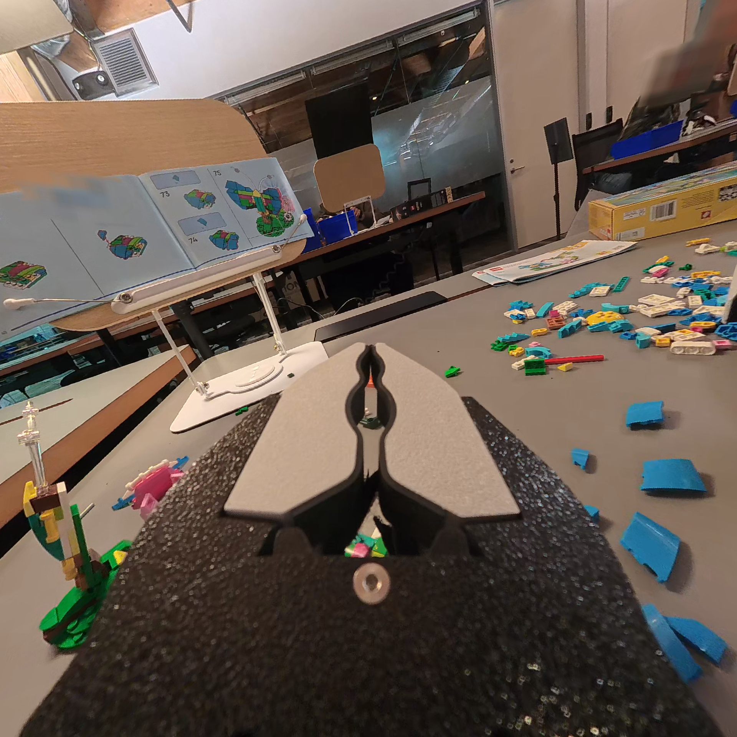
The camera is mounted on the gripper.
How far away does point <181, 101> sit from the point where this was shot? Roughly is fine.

41cm

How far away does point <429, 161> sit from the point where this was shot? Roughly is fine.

355cm

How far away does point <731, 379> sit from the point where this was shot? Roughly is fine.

20cm

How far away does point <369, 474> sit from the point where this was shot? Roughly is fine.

22cm

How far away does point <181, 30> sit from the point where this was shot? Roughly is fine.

282cm

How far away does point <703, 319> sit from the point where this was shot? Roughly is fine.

26cm

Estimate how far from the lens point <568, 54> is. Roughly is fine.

328cm

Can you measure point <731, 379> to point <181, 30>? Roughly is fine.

450cm

